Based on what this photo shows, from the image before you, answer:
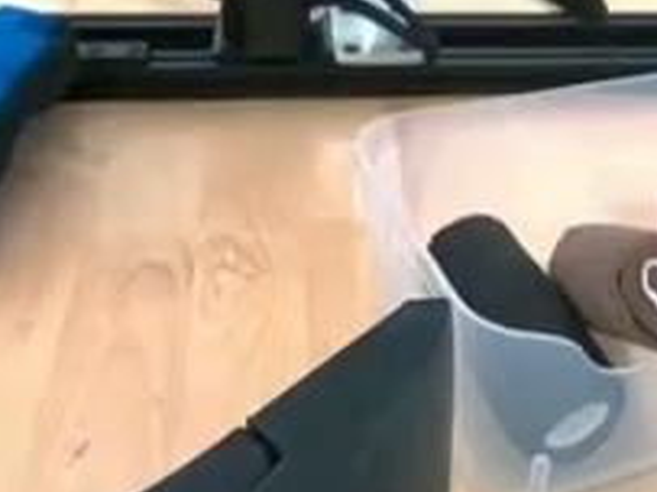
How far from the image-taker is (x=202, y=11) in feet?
2.037

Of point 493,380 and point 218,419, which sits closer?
point 493,380

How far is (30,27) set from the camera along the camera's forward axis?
49.7 cm

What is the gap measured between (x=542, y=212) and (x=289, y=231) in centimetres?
11.7

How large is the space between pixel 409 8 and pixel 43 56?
0.207 metres

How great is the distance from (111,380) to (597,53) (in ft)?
1.116

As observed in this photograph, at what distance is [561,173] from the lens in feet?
1.686

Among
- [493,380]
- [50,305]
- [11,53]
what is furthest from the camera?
[11,53]

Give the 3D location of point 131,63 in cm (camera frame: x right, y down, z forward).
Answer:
(-10.0, -9.7, 56.5)

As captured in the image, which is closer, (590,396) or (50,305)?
(590,396)

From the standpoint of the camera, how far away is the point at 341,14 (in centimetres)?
59.3

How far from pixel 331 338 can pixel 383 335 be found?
322 millimetres

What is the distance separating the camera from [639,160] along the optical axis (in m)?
0.522

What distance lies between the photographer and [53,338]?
420 millimetres

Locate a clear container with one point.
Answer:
[584, 331]

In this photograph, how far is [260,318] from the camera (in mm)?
428

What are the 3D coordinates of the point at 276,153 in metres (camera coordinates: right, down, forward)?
(-0.023, -0.047, 0.528)

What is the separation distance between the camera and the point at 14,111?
0.471m
